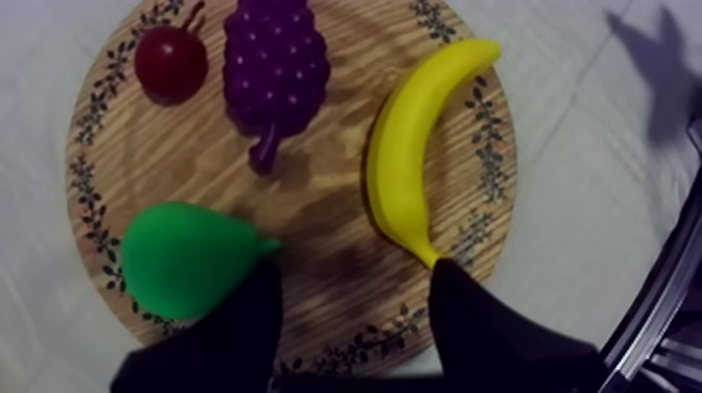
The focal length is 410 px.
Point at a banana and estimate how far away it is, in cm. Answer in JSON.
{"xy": [401, 167], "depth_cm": 24.0}
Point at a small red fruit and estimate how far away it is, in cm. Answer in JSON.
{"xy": [170, 64], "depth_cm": 23.2}
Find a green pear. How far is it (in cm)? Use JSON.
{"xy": [188, 255], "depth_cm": 21.1}
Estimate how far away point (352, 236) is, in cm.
27.3
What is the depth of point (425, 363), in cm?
26.2
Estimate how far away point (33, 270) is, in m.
0.250
